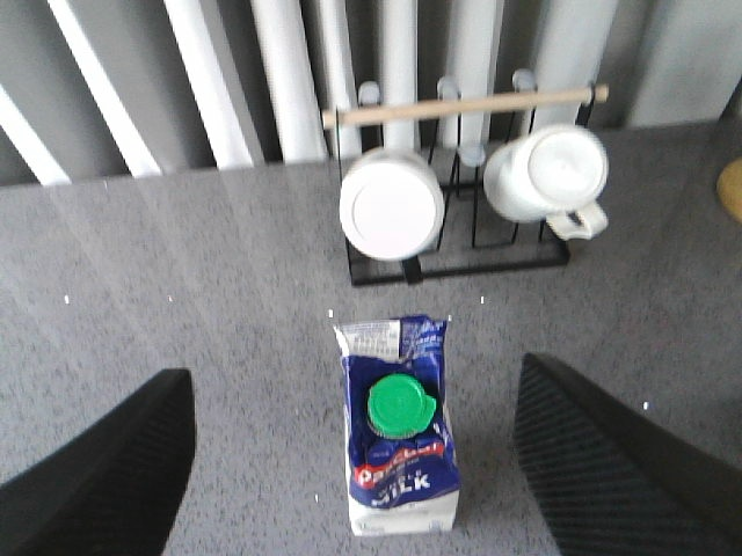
**How wide is the green cap from the gripper's point of view? Roughly is fine.**
About 35 mm

**Looking at this photo, is the green cap or the handle seen at <594, 220> farther from where the picture was taken?**
The handle

**Estimate the camera's range to the cup seen at <547, 174>. Roughly is fine.**
About 486 mm

